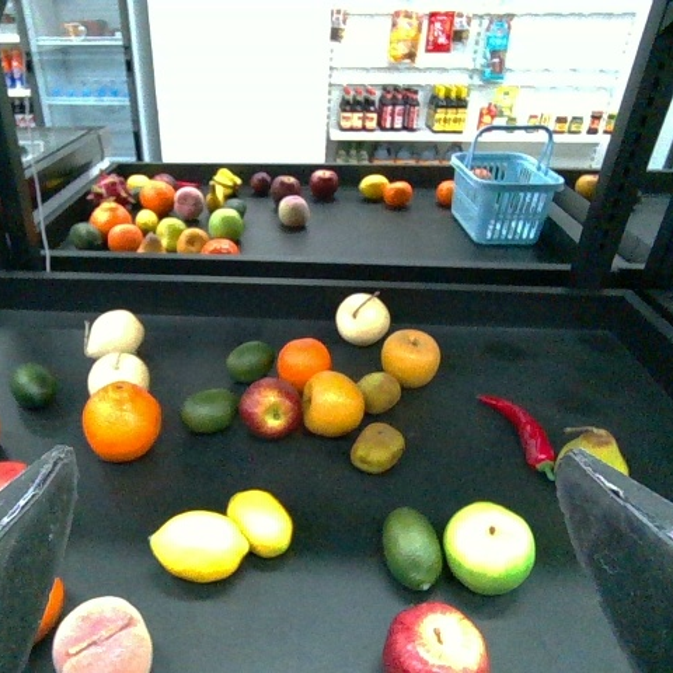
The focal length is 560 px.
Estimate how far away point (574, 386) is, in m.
0.844
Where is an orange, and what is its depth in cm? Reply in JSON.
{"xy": [122, 419], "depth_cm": 67.2}
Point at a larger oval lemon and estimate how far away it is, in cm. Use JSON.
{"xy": [196, 546], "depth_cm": 53.7}
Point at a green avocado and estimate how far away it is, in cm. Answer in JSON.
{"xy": [412, 548], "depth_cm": 54.4}
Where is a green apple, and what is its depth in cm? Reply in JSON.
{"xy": [491, 548], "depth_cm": 52.0}
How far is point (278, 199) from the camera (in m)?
1.567
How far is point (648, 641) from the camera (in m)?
0.080
